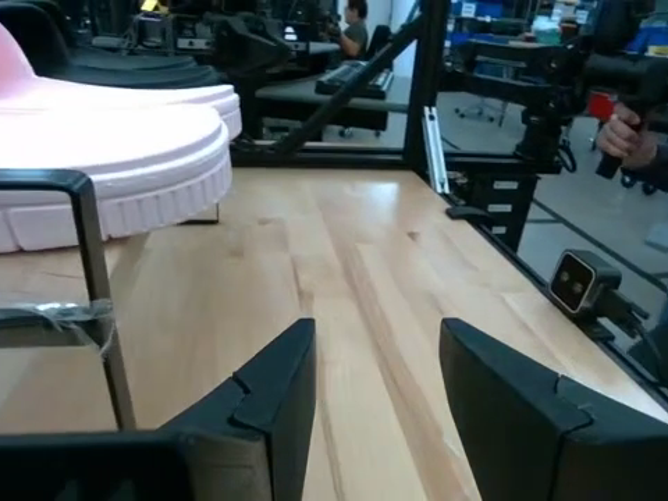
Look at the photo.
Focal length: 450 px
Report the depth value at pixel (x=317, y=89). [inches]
38.1 inches from the camera.
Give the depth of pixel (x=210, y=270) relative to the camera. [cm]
Pixel (x=210, y=270) sits about 40.8 centimeters away.
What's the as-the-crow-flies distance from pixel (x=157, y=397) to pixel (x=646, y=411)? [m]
Roughly 0.311 meters.
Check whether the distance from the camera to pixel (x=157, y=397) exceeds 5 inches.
yes
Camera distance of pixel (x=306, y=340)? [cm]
It's about 9.0 centimeters away.
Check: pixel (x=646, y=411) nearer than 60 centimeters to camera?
yes
